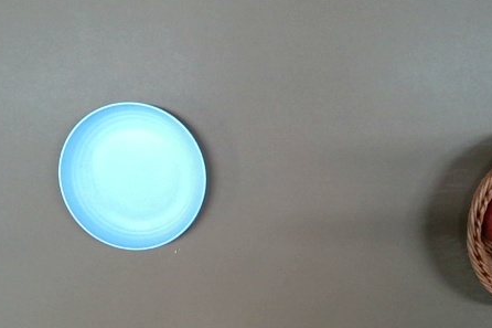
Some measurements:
Prompt: is a 0.3 metres opening between the fingers too small for the blue plate at pixel x=130, y=165? Reply YES or NO.
Response: NO

Prompt: In which direction, left or right, would the blue plate at pixel x=130, y=165 need to slide to be horizontally centred in this wrist-camera image?
Response: right

